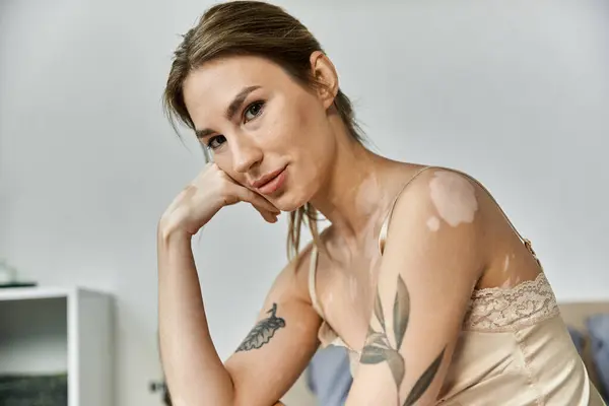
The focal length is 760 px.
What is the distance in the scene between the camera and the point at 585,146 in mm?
2607

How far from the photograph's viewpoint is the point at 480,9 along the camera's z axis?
2.68m

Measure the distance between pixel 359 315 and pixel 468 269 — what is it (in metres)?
0.32

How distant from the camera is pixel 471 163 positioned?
2615 mm

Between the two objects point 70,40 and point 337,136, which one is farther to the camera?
point 70,40

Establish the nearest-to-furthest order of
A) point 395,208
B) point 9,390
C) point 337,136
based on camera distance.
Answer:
point 395,208 → point 337,136 → point 9,390

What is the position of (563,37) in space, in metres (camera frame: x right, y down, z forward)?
(0.91, -0.58, 2.68)

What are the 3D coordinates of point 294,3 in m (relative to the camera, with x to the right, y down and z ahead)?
(-0.03, -0.71, 2.73)

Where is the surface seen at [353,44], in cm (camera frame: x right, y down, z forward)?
(17, -56, 269)

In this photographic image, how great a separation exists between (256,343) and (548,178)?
162cm

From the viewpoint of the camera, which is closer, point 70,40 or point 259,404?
point 259,404

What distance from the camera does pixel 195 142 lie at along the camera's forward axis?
271cm

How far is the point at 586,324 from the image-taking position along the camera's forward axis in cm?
240

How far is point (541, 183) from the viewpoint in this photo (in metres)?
2.60

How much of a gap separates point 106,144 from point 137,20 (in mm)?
465

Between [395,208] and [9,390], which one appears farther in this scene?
[9,390]

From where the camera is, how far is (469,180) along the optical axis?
1.01 m

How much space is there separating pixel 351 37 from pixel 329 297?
160 centimetres

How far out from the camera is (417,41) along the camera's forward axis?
2.67m

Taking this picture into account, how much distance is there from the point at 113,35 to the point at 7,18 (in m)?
0.41

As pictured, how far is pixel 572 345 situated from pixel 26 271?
2100 mm

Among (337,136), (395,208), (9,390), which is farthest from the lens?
(9,390)

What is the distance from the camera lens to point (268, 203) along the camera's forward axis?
4.01ft
